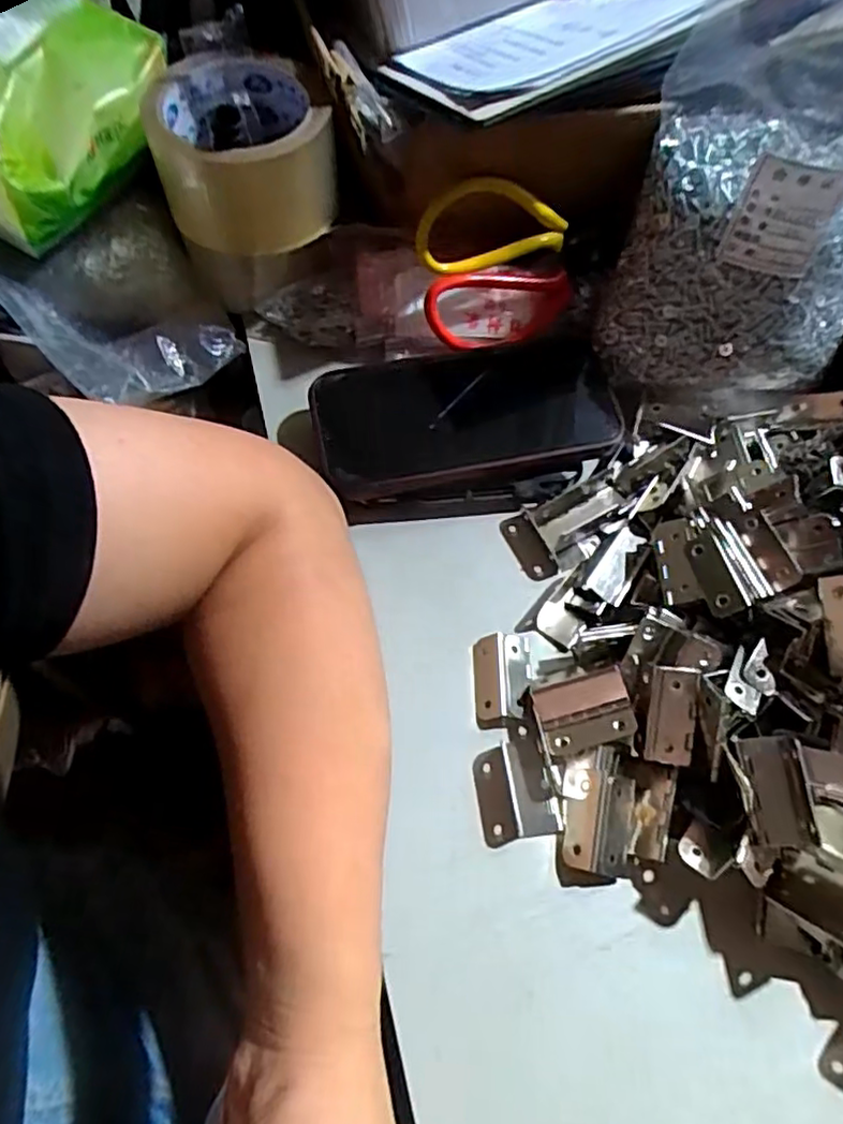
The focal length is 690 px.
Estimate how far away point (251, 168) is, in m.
0.349
